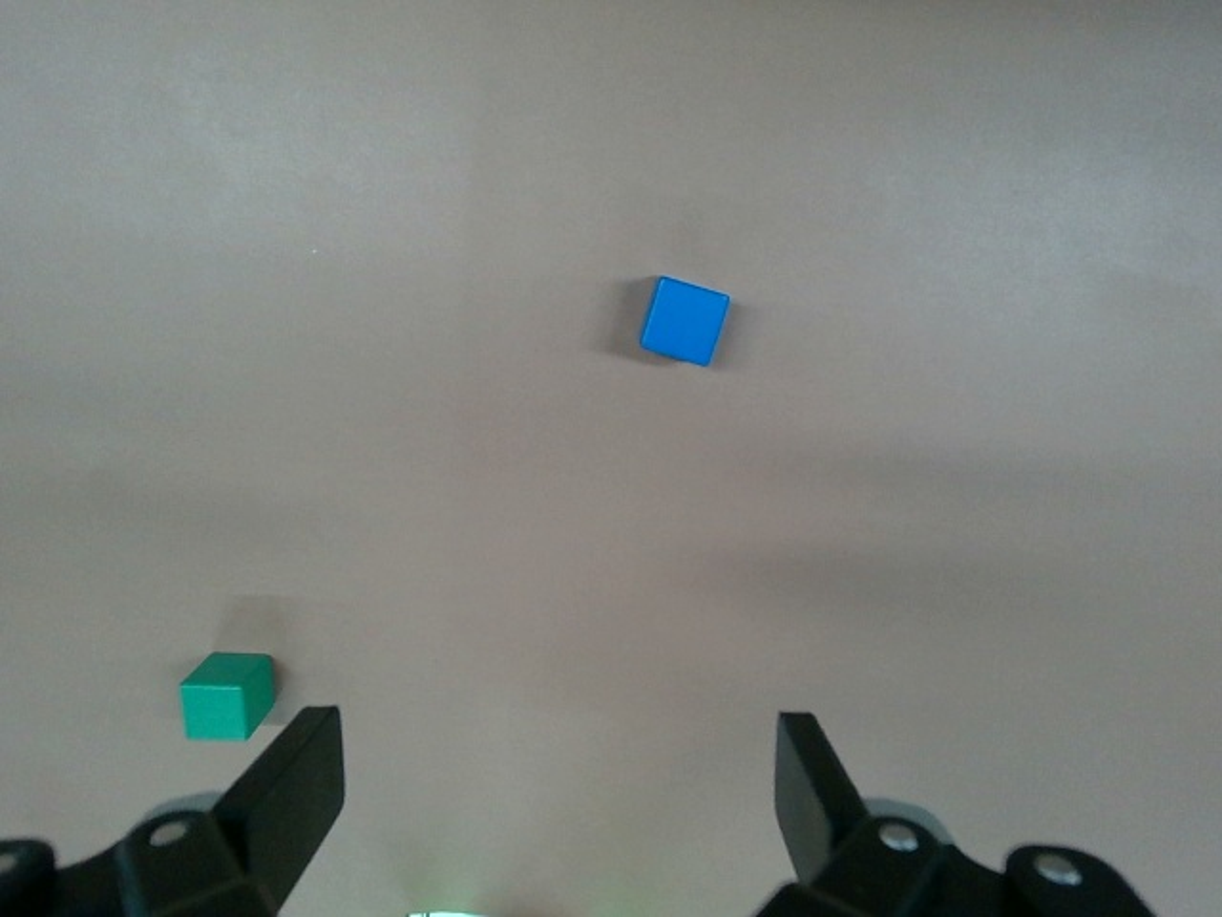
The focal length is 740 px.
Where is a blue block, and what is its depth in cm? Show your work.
Location: (684, 316)
Endpoints: (648, 310), (721, 332)
Size in the image = √((721 − 648)² + (332 − 310)²) = 76 px
Real size ≈ 5.2 cm
Distance = focal length × real size / size in the image = 740 × 5.2 / 76 = 50.6 cm
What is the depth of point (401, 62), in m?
0.498
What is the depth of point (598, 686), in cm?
62.0
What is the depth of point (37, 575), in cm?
58.6
